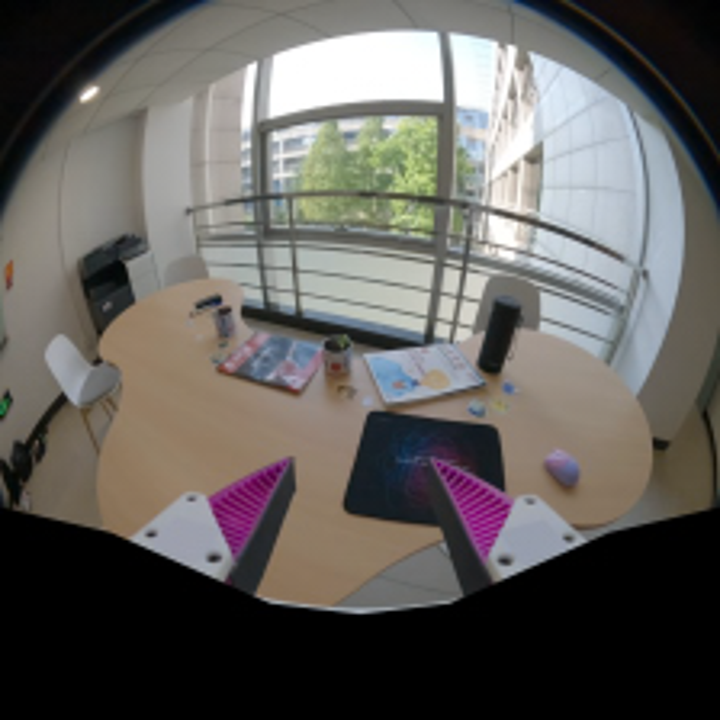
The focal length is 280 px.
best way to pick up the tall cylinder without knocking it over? Grip around its middle, lift straight up
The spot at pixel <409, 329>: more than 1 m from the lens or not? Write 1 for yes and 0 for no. 1
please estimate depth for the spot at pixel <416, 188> The spot at pixel <416, 188> lies at roughly 1.58 m from the camera.
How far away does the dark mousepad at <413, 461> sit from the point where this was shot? From where the picture was taken, the dark mousepad at <413, 461> is about 0.51 m away.
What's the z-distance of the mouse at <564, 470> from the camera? Along the camera's viewing axis, the mouse at <564, 470> is 0.43 m out.
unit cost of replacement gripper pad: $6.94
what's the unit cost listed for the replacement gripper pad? The replacement gripper pad costs $6.94 per unit.
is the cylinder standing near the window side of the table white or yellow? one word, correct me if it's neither Black
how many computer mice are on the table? There is one mouse on the table.
